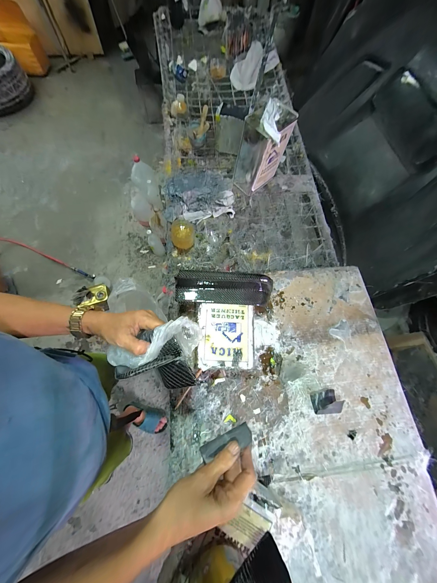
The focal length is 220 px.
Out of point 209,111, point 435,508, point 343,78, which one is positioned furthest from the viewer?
point 343,78

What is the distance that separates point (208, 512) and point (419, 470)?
66.5cm

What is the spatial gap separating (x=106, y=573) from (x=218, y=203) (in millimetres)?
862

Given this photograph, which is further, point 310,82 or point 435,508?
point 310,82

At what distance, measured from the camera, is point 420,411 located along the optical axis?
112.5cm

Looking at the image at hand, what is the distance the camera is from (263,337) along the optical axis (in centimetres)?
67.8

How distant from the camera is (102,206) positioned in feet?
5.290

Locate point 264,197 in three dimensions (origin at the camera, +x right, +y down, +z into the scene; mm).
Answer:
(182, -376, 865)

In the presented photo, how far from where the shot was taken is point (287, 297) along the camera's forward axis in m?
0.726

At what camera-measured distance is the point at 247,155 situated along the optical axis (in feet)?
2.627

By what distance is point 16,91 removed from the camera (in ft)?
5.919

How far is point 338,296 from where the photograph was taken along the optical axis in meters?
0.731

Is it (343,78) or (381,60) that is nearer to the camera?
(381,60)

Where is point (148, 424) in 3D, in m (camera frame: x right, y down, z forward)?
(-0.369, 0.695, 1.139)

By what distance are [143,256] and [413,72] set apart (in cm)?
180.4

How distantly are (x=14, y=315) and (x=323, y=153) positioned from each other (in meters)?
1.900

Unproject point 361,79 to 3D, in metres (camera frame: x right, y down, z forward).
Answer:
(0.860, -1.272, 1.305)

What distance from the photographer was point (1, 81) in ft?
5.632

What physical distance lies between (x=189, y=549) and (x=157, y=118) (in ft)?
8.577

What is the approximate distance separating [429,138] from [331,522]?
5.302 feet

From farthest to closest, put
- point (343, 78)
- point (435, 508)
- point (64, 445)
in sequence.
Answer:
point (343, 78), point (435, 508), point (64, 445)

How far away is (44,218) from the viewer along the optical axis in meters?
1.576

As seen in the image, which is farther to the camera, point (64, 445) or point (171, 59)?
point (171, 59)
